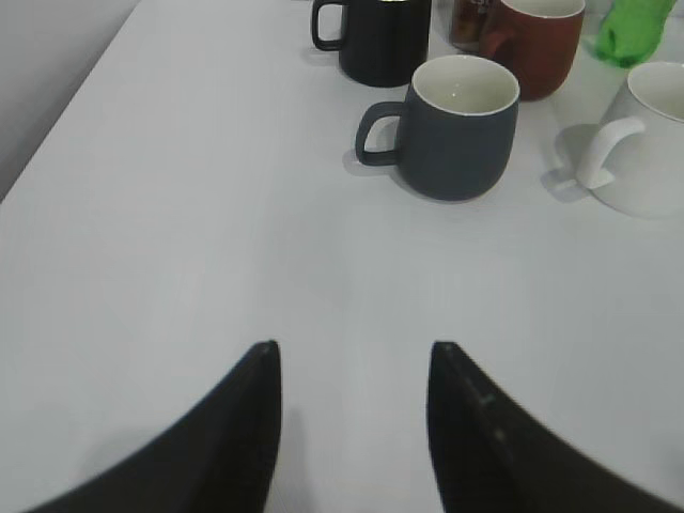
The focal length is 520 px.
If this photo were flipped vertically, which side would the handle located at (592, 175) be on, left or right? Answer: right
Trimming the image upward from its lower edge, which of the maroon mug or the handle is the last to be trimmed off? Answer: the maroon mug
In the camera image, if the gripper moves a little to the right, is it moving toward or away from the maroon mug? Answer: toward
